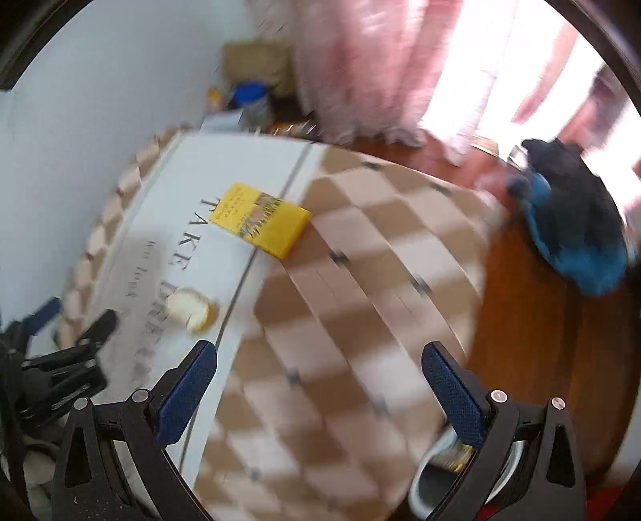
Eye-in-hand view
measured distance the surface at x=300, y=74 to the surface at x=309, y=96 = 11.0 centimeters.
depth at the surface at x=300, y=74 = 67.7 centimeters.
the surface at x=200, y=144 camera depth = 30.1 centimeters.
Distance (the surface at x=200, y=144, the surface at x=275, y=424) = 37.1 centimeters.
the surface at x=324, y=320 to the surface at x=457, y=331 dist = 12.8 centimeters.
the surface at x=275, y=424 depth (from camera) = 19.4 centimeters.
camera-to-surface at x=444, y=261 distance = 22.4 centimeters.
